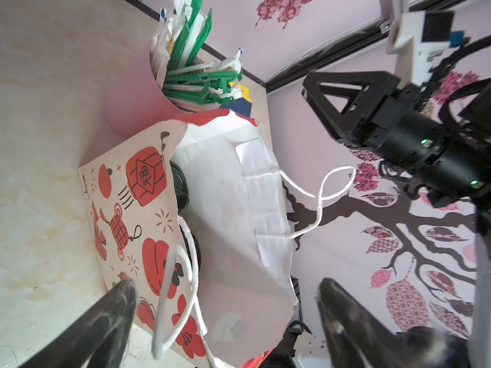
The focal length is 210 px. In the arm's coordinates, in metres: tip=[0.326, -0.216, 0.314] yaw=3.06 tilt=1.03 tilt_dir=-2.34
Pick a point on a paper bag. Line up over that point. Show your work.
Paper bag: at (238, 205)
Where the gripper would land: (70, 254)
Gap right in the picture ≈ 0.145 m
Gap up in the picture ≈ 0.061 m
Picture right, in the arm's axes = (cos(yaw), sin(yaw)) = (cos(3.06), sin(3.06)) = (-0.997, 0.082)
Picture up, in the arm's axes = (-sin(yaw), cos(yaw)) = (-0.082, -0.997)
Move = gap right · picture right + gap up · picture up = 0.145 · (-0.997, 0.082) + 0.061 · (-0.082, -0.997) = (-0.150, -0.049) m
Target = tip + move = (0.326, -0.216) + (-0.150, -0.049) = (0.176, -0.265) m
Distance to move = √((-0.150)² + (-0.049)²) = 0.158 m
Lined up to begin with (within 0.02 m)? 0.158 ≥ 0.02, so no
